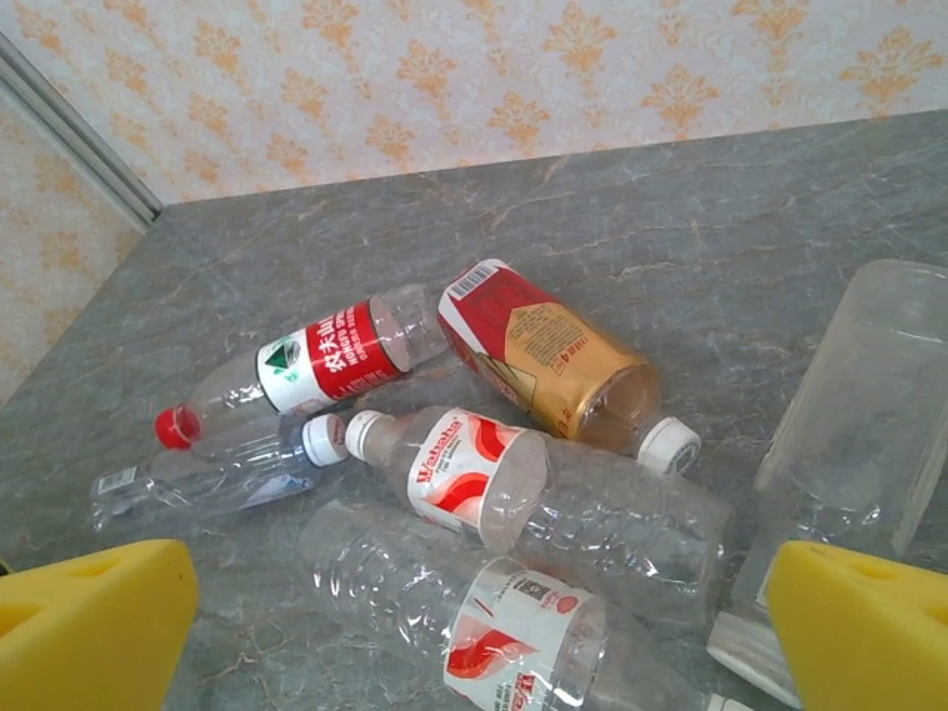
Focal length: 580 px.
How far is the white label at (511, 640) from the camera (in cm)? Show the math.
True size: about 4.6 cm
Edge pixels: (456, 617), (556, 659)
Size in the image = sqrt((556 - 456)^2 + (659 - 617)^2) = 108 px
Depth = focal length * true size / size in the image = 580 * 4.6 / 108 = 24.7 cm
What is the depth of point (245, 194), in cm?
71.4
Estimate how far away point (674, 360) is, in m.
0.367
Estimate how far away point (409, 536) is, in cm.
29.0
